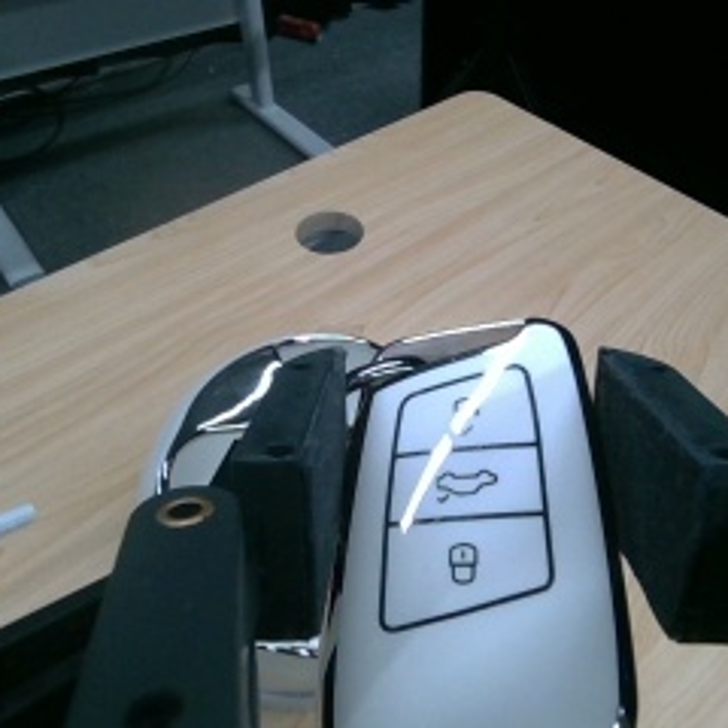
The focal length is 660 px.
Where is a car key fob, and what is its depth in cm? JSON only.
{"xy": [474, 638], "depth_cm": 7.4}
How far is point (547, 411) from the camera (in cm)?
9.7
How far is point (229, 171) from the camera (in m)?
1.646
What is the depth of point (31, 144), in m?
1.692
